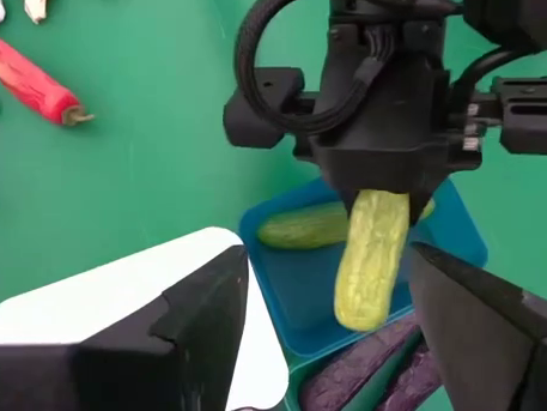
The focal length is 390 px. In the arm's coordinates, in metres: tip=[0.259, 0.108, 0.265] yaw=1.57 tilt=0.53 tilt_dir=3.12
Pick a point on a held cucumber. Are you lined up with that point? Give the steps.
Held cucumber: at (372, 261)
Where the gripper would land: (296, 262)
Gap right in the image ≈ 0.033 m
Gap up in the image ≈ 0.000 m
Image right, in the arm's axes = (cos(yaw), sin(yaw)) = (cos(1.57), sin(1.57)) = (0.001, 1.000)
Image up, in the arm's axes = (-sin(yaw), cos(yaw)) = (-1.000, 0.001)
Move = gap right · image right + gap up · image up = 0.033 · (0.001, 1.000) + 0.000 · (-1.000, 0.001) = (0.000, 0.033) m
Target = tip + move = (0.259, 0.108) + (0.000, 0.033) = (0.259, 0.141) m
Length of the move = √(0.000² + 0.033²) = 0.033 m
Lined up (within 0.02 m)? 0.033 ≥ 0.02, so no
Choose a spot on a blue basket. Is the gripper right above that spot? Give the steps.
Blue basket: at (280, 284)
Where the gripper would land: (296, 262)
Gap right in the image ≈ -0.015 m
Gap up in the image ≈ -0.022 m
Image right, in the arm's axes = (cos(yaw), sin(yaw)) = (cos(1.57), sin(1.57)) = (0.001, 1.000)
Image up, in the arm's axes = (-sin(yaw), cos(yaw)) = (-1.000, 0.001)
Move = gap right · image right + gap up · image up = -0.015 · (0.001, 1.000) + (-0.022) · (-1.000, 0.001) = (0.022, -0.015) m
Target = tip + move = (0.259, 0.108) + (0.022, -0.015) = (0.281, 0.093) m
Length of the move = √(0.022² + (-0.015)²) = 0.027 m
Lined up (within 0.02 m)? 0.027 ≥ 0.02, so no
